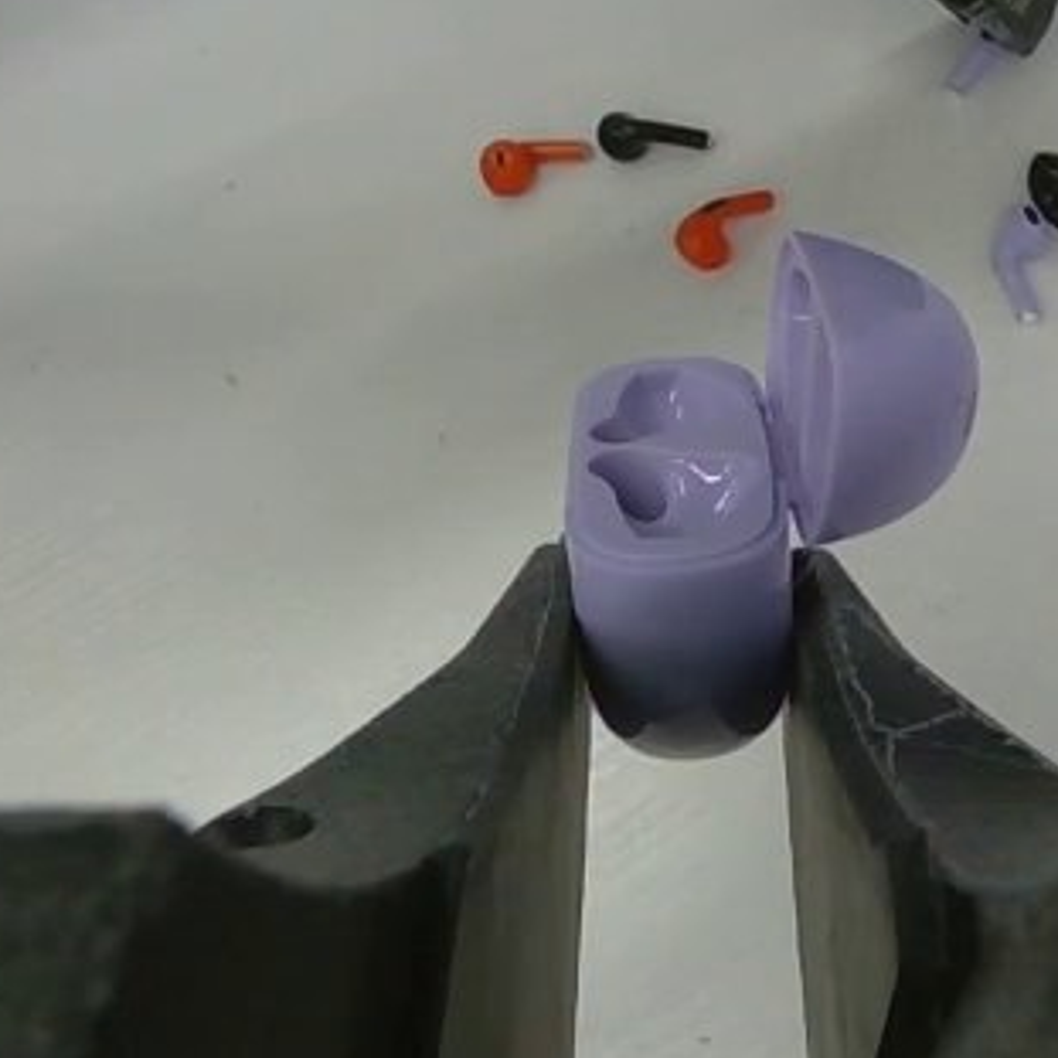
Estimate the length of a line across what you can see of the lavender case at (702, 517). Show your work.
Actual size ~ 4.7 cm
Endpoints: (588, 674), (889, 261)
Size in pixels = sqrt((889 - 588)**2 + (674 - 261)**2) = 511 px
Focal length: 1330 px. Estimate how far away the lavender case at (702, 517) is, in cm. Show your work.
Distance from the camera = focal length * actual size / size in pixels = 1330 * 4.7 / 511 = 12.2 cm
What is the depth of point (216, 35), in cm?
43.5
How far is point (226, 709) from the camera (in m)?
0.336
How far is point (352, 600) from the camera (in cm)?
34.5
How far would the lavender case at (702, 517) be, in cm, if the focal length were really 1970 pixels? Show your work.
Distance from the camera = focal length * actual size / size in pixels = 1970 * 4.7 / 511 = 18.1 cm
